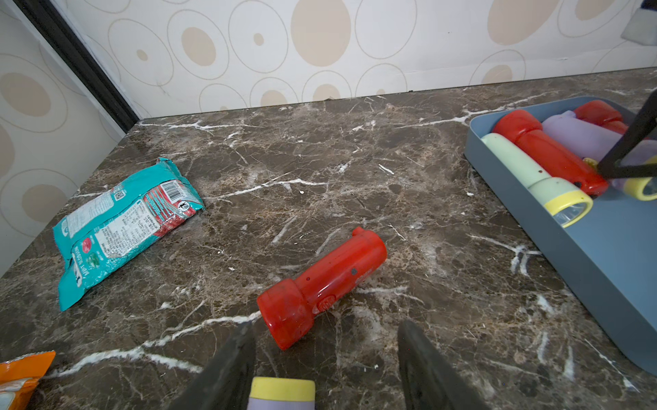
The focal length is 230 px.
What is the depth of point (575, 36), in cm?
40.6
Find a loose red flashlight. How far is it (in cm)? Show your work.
Location: (323, 287)
Endpoints: (267, 326), (382, 241)
Size in pixels = sqrt((382 - 267)^2 + (326 - 241)^2) = 143 px
Real size: about 11.8 cm
Depth = focal length * real size / size in pixels = 230 * 11.8 / 143 = 19.0 cm
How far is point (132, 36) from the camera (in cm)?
41.0
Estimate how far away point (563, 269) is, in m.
0.202
